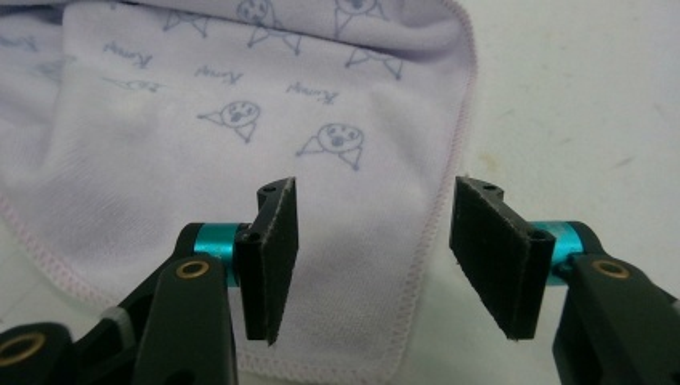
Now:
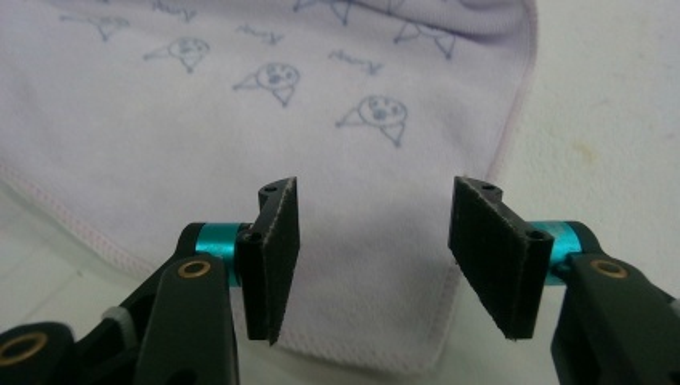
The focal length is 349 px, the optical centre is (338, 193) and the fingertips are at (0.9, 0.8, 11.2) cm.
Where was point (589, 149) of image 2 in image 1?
[493, 158]
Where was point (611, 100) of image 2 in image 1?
[516, 110]
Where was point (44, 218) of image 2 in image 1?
out of view
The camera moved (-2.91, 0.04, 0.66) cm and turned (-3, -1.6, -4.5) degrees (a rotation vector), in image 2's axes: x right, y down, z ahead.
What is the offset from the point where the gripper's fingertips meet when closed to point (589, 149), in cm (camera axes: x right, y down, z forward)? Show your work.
In image 1: (493, 158)
Lens distortion: small
Without the rotation = (493, 158) rotated by (3, 1.6, 4.5) degrees = (509, 152)
Parallax in x = 509 − 589 = -80 px
Pixels from centre = 509 − 338 = 171 px
Depth = (focal length × move right − pixels from centre × move ahead) / parallax = (349 × (-2.91) − 171 × 0.66) / (-80) = (-1015.59 − 112.86) / (-80) = -1128.45 / (-80) = 14.1 cm
Right of the camera = (x − centre x) × depth / focal length = (589 − 338) × 14.1 / 349 = 10.1 cm
Down from the camera = (y − centre y) × depth / focal length = (149 − 193) × 14.1 / 349 = -1.8 cm
From the fingertips = (right, down, depth) − fingertips = (10.1, -1.8, 14.1) − (0.9, 0.8, 11.2) = (9.2, -2.6, 2.9) cm
If I closed now, would that point be between the fingertips? no
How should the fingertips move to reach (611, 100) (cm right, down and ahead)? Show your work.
In image 1: (516, 110)
Lens distortion: small
Without the rotation = (516, 110) rotated by (3, 1.6, 4.5) degrees = (538, 104)
Parallax in x = 538 − 611 = -73 px
Pixels from centre = 538 − 338 = 200 px
Depth = (focal length × move right − pixels from centre × move ahead) / parallax = (349 × (-2.91) − 200 × 0.66) / (-73) = (-1015.59 − 132) / (-73) = -1147.59 / (-73) = 15.7 cm
Right of the camera ≈ 12.4 cm
Down from the camera ≈ -4.3 cm
From the fingertips = (right, down, depth) − fingertips = (12.4, -4.3, 15.7) − (0.9, 0.8, 11.2) = (11.5, -5.1, 4.5) cm
If I closed now, would that point be between the fingertips? no
